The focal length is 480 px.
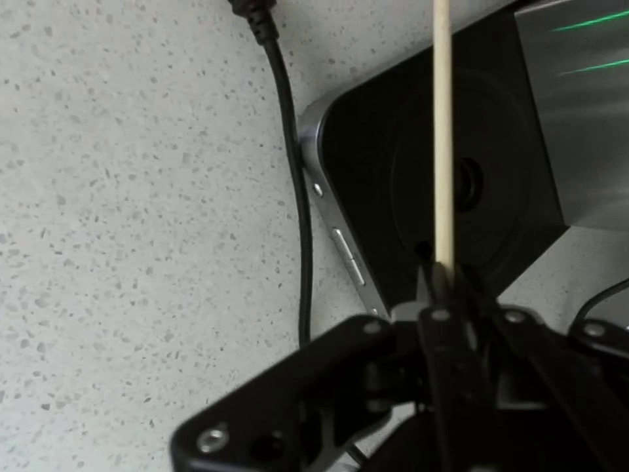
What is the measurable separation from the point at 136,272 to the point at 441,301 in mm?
165

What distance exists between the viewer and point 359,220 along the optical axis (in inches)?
10.04

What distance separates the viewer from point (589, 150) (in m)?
0.301

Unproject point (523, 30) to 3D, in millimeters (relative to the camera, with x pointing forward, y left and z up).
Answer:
(292, -132, 129)

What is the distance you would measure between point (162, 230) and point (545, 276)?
0.321 meters

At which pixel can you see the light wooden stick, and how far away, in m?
(443, 144), 0.162 m

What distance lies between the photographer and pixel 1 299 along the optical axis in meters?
0.220

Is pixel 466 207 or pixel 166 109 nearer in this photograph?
pixel 166 109

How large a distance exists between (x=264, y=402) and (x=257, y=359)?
7.59 inches

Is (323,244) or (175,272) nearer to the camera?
(175,272)

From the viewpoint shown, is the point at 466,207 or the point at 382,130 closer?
the point at 382,130

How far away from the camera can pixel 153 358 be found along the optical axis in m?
0.252

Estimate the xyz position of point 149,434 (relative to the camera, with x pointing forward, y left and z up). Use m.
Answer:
(0.257, 0.084, -0.102)

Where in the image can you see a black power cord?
(294, 151)

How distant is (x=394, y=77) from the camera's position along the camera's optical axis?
0.254 meters

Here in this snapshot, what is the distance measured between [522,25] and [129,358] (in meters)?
0.296

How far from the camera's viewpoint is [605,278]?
45.3 cm

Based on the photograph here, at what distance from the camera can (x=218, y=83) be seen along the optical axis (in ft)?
0.814

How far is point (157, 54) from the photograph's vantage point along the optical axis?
0.233m
